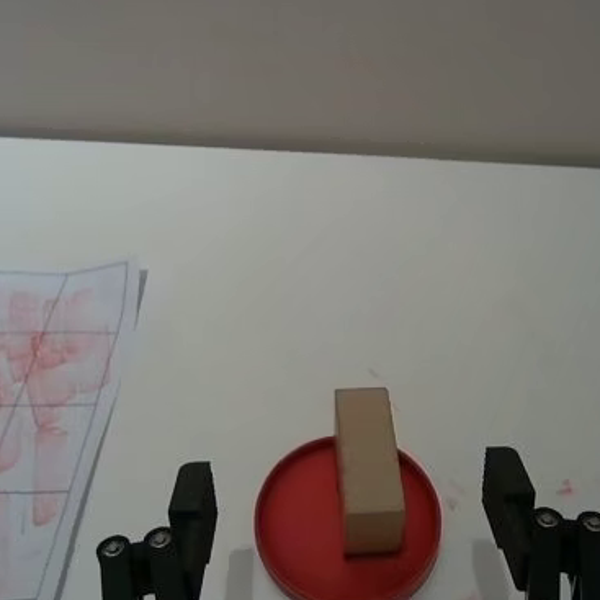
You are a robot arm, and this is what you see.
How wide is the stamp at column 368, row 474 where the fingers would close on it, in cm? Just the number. 2.0
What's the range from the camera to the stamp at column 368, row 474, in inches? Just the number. 8.2
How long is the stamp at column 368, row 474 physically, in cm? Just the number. 5.6
